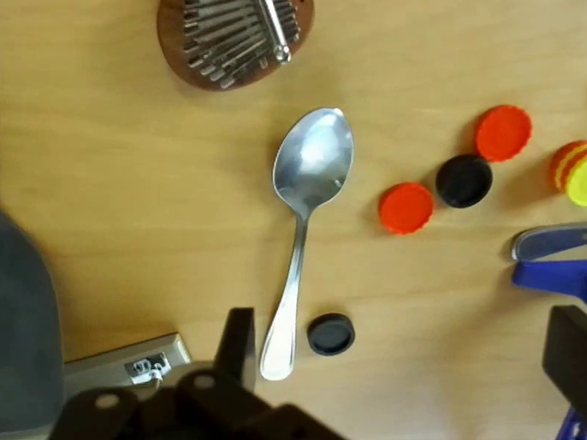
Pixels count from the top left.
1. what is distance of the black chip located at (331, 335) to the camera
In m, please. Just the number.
0.357
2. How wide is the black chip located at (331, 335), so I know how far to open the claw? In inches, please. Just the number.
1.2
